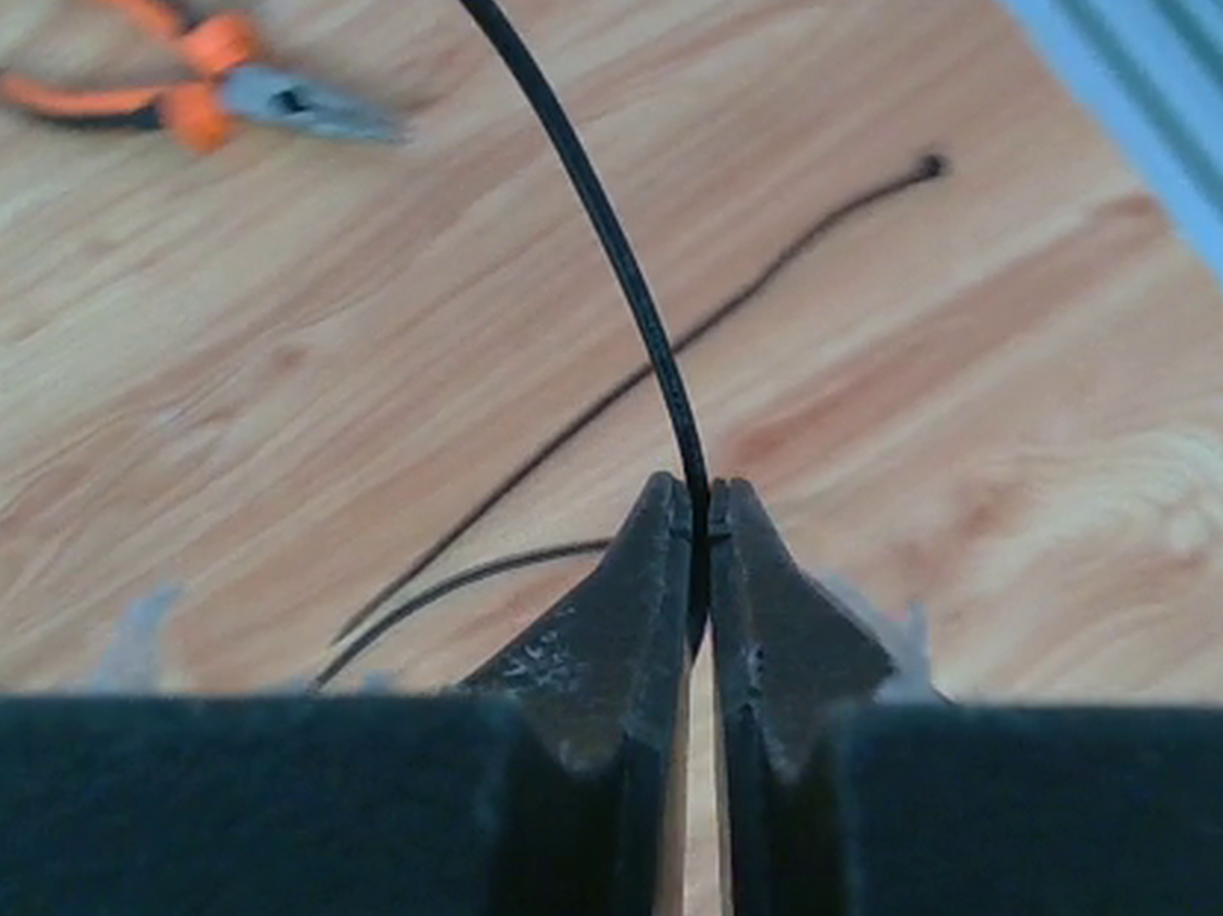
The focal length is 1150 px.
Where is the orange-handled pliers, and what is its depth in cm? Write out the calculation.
Pixel: (231, 89)
Endpoints: (178, 140), (225, 13)
Apparent span = √((225 - 178)² + (140 - 13)²) = 135 px
Actual span ≈ 4.6 cm
Depth = focal length · actual span / apparent span = 1150 · 4.6 / 135 = 39.2 cm
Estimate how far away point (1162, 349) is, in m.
0.349
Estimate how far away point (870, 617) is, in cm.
34.8
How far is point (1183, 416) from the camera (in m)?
0.345
